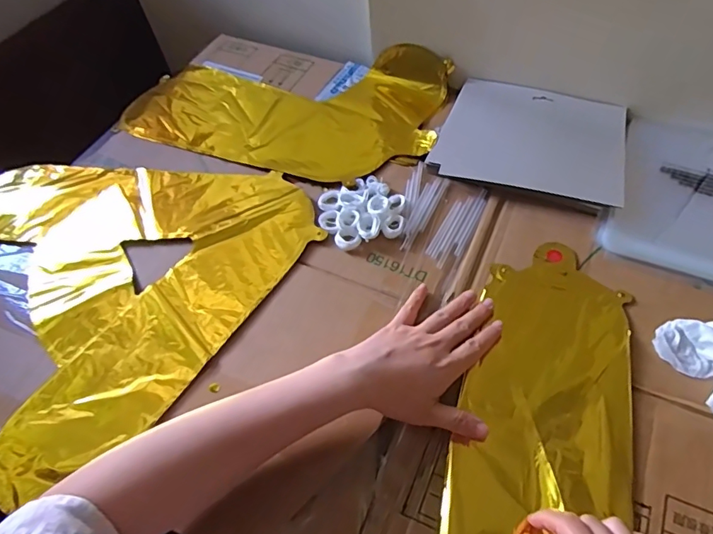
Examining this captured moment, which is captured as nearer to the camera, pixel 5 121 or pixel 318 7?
pixel 5 121

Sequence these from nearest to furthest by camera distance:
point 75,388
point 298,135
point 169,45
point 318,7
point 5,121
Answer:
point 75,388 → point 298,135 → point 5,121 → point 169,45 → point 318,7

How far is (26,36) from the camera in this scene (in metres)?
0.87

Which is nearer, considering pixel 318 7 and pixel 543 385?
pixel 543 385

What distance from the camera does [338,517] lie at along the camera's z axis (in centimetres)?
38.4

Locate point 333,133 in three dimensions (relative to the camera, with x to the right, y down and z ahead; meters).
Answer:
(-0.028, -0.163, 0.610)

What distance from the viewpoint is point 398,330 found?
0.43m

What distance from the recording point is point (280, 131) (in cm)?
62.7

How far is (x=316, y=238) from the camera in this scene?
20.46 inches

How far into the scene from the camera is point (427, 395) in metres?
0.39

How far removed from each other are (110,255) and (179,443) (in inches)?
10.52

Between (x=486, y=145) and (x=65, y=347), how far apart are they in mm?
485

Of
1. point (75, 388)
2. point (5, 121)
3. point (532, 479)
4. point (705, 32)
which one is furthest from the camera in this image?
point (5, 121)

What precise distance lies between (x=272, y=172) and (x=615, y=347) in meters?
0.40

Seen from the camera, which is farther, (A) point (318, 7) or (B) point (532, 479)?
(A) point (318, 7)

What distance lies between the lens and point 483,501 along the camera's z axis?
0.38 meters

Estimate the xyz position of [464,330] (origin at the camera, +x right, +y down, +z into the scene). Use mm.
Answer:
(96, 57, 435)

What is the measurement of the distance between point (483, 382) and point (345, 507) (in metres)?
0.15

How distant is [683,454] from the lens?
38.0 cm

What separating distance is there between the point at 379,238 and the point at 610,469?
291 mm

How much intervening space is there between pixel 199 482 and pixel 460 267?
0.973 ft

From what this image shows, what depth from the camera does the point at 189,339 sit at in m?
0.46

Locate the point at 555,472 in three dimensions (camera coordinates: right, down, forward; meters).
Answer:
(0.157, 0.162, 0.382)
